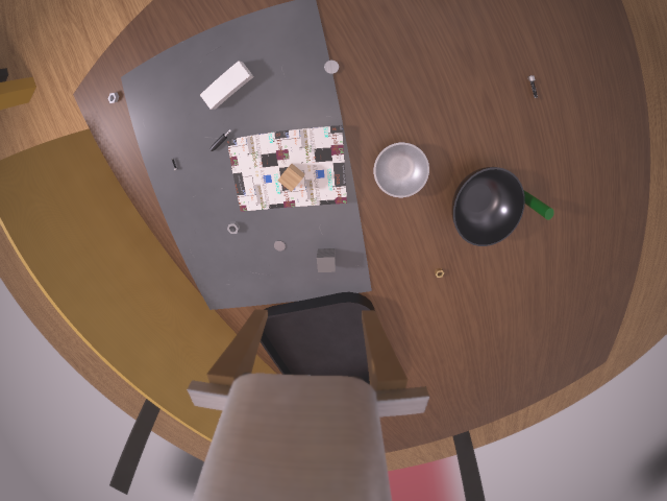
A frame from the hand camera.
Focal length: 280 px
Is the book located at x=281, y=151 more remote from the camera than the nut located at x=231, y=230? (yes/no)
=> No.
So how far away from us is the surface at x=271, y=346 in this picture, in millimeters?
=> Looks like 619 millimetres.
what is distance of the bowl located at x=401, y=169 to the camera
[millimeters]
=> Maybe 415 millimetres.
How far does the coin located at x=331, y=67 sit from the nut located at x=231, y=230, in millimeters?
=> 319 millimetres or so.
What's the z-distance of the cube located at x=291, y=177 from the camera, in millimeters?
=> About 389 millimetres from the camera.
